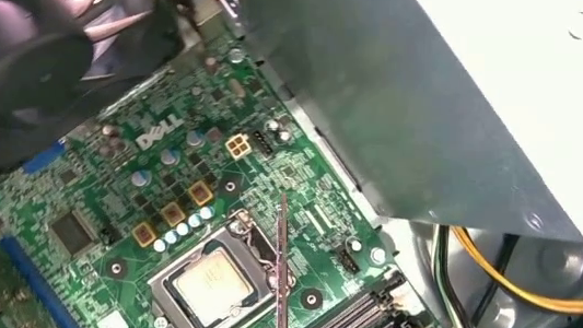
how long is the thing, the CPU socket seen at (214, 285)
(Unit: cm)
6.6
From this vantage point, how far off is the CPU socket seen at (214, 285) in cm?
22.8
How much jaw opening does the CPU socket seen at (214, 285) require in cm?
4.6
